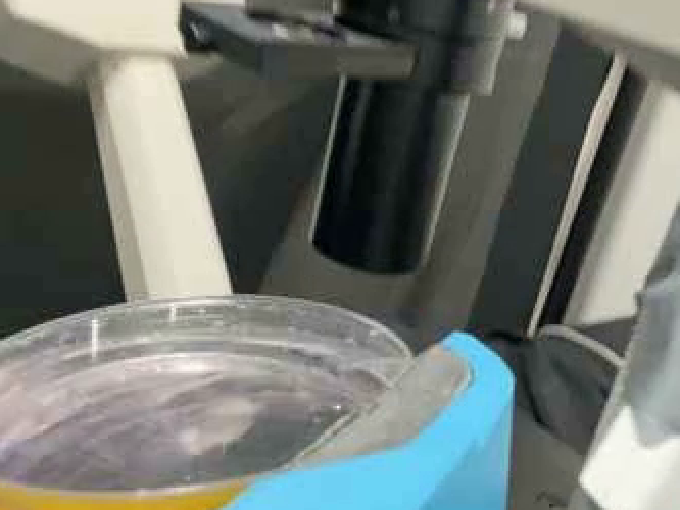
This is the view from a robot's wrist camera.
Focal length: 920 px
Is it the spot at (646, 347) or the spot at (90, 76) that's farther from the camera? Reply in plain English. The spot at (90, 76) sits farther back.
Camera distance of the spot at (648, 370)? Reply in plain English. The depth is 8.3 inches.
Please report the distance between the lens and the spot at (129, 37). Reply in plain English. 17.5 inches from the camera.
How far is the spot at (648, 370) from the spot at (129, 37)? Reply in plain English. Estimated: 12.4 inches.
What distance separates the spot at (90, 76) from the spot at (646, 347)? Reply in plain English. ~12.7 inches
